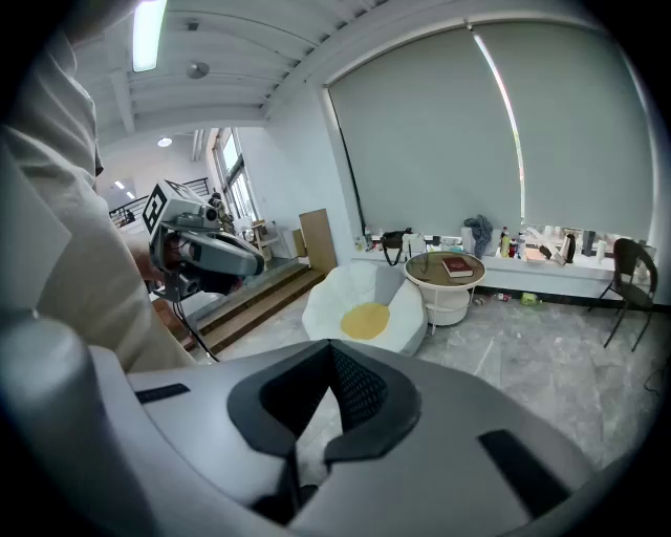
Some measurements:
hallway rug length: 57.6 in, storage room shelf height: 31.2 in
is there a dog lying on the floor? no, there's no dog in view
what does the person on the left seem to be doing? they seem to be holding up a handheld gripper device, maybe to record a demonstration.
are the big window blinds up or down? the big blinds are pulled down.
I'm trying to tell which is farther from the camera, the book at 459,265 or the surface at 229,301. The surface at 229,301
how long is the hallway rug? 57.6 in
Along the viewing direction, how far away is the surface at 458,196? About 1.22m
